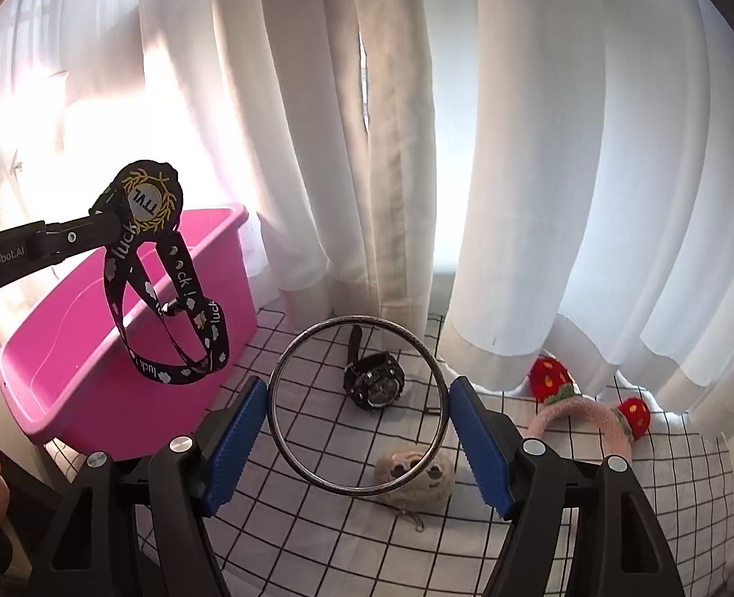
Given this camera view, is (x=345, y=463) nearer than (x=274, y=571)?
No

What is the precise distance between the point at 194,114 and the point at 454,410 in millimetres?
401

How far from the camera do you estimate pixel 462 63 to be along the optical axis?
0.237 m

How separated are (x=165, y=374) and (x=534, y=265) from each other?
326 mm

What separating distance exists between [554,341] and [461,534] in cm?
29.2

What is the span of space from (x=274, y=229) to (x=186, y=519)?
35.7 centimetres

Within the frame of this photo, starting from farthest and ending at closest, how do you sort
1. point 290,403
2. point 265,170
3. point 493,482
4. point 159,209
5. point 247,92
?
point 290,403 > point 265,170 > point 247,92 > point 159,209 > point 493,482

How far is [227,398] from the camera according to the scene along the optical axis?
1.175ft

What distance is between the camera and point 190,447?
67 millimetres

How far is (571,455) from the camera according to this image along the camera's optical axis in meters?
0.269

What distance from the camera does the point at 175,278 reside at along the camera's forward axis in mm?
190

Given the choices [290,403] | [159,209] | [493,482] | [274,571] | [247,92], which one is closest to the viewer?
[493,482]

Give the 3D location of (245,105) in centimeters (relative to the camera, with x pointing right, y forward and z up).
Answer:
(-12.3, 26.2, 20.1)

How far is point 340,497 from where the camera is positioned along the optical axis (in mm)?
265

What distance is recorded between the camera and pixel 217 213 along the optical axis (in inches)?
14.61

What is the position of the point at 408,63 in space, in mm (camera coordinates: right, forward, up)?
(37, 208, 198)

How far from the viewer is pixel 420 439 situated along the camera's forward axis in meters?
0.313

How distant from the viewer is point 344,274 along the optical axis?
413 mm

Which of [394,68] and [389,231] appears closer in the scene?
[394,68]

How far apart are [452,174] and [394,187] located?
8.6 centimetres

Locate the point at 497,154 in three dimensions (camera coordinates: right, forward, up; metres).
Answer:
(0.108, 0.223, 0.119)

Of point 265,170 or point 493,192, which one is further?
point 265,170

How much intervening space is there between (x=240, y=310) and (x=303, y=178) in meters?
0.191
